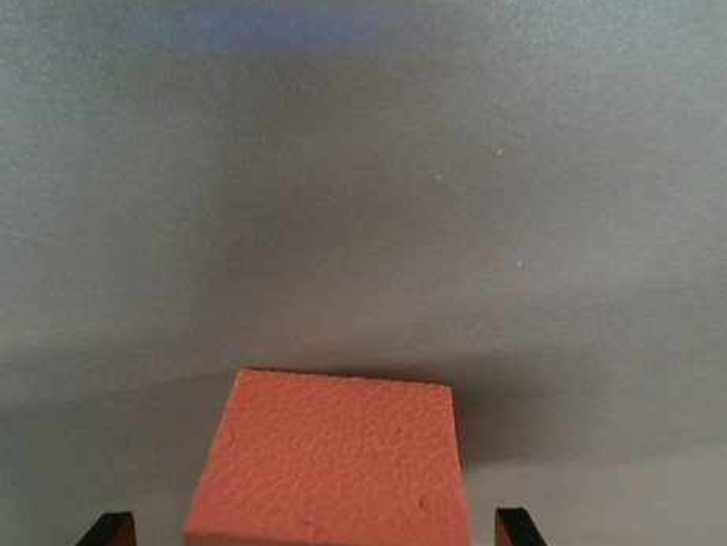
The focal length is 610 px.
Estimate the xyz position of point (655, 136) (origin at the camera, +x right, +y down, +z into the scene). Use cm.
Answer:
(6.7, -3.1, 14.2)

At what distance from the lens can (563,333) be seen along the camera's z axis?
163mm

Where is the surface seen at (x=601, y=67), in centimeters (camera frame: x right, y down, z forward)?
(5.3, -4.5, 13.7)

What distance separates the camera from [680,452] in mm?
177

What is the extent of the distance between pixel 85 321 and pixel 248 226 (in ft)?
0.183

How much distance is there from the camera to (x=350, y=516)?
124mm

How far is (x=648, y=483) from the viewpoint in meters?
0.182

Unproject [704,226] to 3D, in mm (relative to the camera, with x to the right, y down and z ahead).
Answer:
(83, -11, 150)

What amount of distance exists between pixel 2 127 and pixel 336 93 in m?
0.082

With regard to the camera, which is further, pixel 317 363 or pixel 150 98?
pixel 317 363

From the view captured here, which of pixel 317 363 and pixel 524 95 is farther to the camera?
pixel 317 363

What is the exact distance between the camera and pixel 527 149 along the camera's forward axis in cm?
14.4

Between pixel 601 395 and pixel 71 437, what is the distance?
158 millimetres

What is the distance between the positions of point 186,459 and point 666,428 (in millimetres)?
143

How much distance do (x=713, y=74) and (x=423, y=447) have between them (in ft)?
0.349

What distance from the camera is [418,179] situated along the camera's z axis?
0.487 feet

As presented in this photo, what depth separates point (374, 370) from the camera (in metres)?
0.171

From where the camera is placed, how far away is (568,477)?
0.596 feet

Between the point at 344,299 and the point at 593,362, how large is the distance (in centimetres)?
7.0

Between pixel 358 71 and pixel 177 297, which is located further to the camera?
pixel 177 297

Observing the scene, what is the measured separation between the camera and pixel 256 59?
139 millimetres
